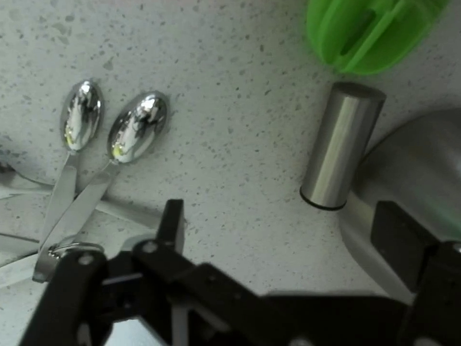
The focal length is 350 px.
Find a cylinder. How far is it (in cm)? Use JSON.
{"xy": [355, 104], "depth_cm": 20.6}
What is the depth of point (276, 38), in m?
0.199
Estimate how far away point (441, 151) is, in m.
0.232
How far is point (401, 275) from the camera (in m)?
0.136
